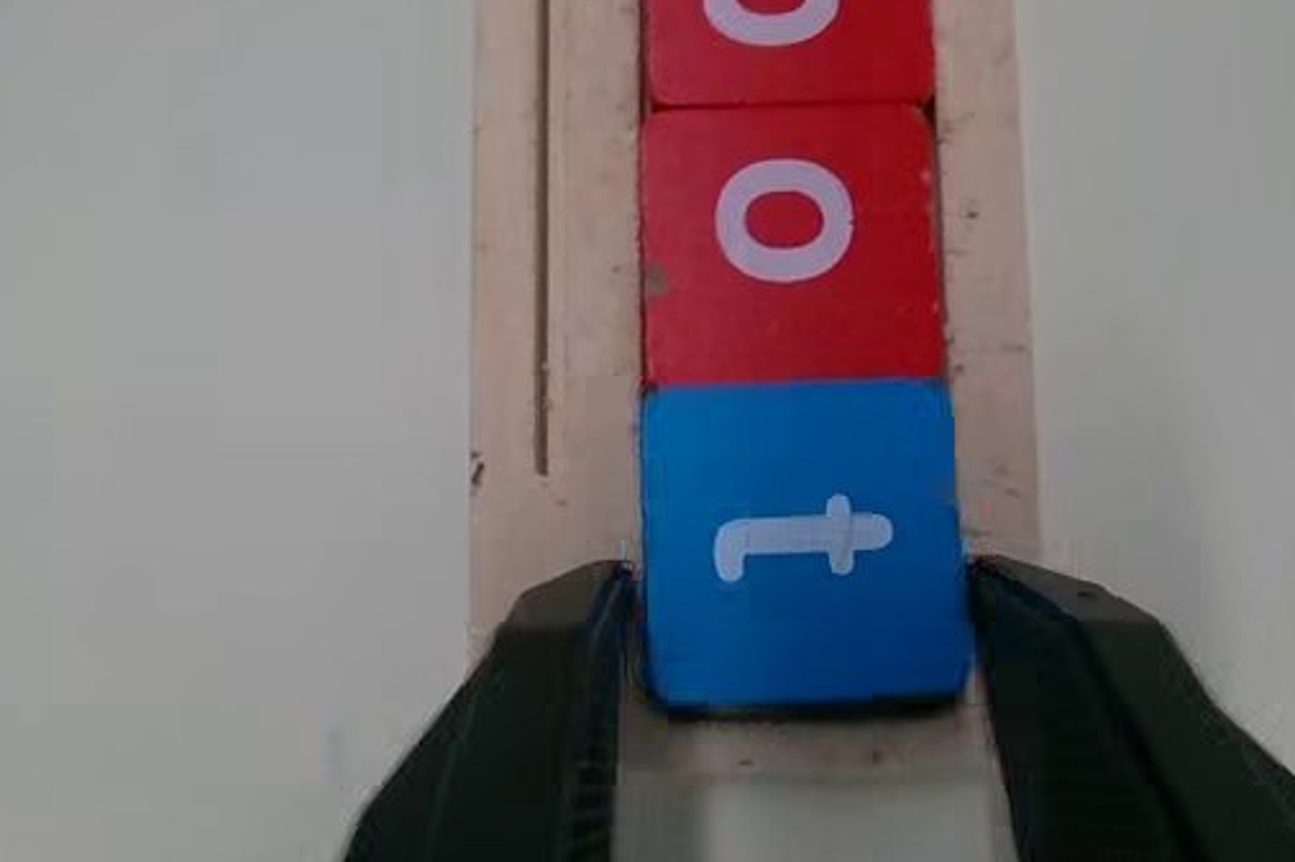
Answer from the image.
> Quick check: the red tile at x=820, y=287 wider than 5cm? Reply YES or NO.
NO
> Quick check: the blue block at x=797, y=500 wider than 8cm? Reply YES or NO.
NO
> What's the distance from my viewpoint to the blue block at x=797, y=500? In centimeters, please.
roughly 10.1cm
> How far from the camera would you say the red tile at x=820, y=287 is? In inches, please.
roughly 4.0in
